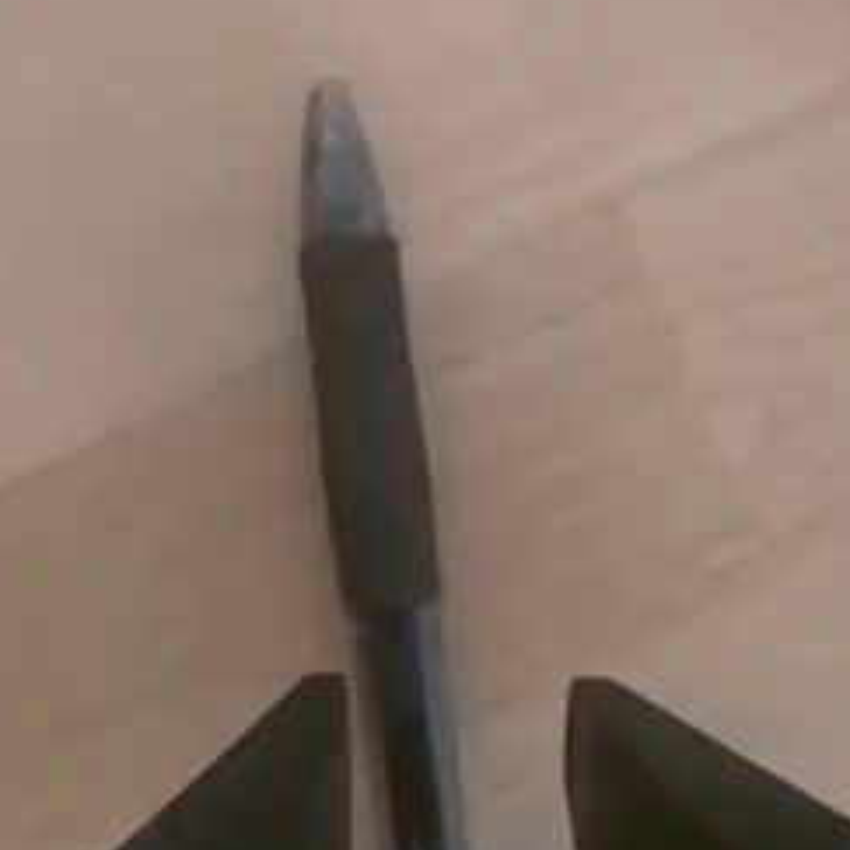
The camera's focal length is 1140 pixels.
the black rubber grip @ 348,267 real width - 10 mm.
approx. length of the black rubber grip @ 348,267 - 39 mm.
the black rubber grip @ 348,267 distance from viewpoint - 120 mm.
